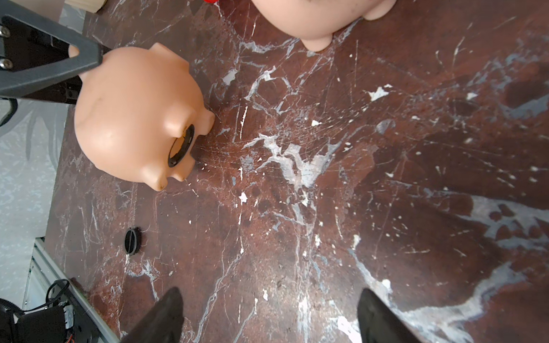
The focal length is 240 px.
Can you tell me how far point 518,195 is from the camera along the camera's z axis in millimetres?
131

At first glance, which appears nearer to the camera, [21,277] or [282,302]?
[282,302]

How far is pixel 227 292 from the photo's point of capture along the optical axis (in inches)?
9.26

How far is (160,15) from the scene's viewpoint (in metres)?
0.36

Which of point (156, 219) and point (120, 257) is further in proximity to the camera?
point (120, 257)

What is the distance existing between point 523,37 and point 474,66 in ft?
0.08

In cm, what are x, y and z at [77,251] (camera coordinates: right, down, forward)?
(-37.0, 13.9, 44.5)

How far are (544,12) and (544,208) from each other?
0.320 ft

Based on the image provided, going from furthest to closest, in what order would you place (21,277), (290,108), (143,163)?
1. (21,277)
2. (290,108)
3. (143,163)

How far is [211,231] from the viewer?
0.25m

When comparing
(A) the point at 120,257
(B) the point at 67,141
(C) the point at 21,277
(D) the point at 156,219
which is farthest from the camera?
(C) the point at 21,277

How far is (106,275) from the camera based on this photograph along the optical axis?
371mm

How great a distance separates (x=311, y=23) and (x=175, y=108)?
0.12m

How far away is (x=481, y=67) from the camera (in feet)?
0.47

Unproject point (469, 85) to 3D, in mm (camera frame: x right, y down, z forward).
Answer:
(117, -48, 146)

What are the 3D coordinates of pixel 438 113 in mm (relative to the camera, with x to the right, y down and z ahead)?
(103, -34, 153)

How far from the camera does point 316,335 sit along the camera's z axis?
0.603 ft

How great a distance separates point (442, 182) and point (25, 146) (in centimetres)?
81.8

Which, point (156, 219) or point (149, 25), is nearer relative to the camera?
point (156, 219)

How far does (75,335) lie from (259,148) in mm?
430

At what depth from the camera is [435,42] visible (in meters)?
0.16

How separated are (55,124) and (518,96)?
0.84 m

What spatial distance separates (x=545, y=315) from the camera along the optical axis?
12.4 cm
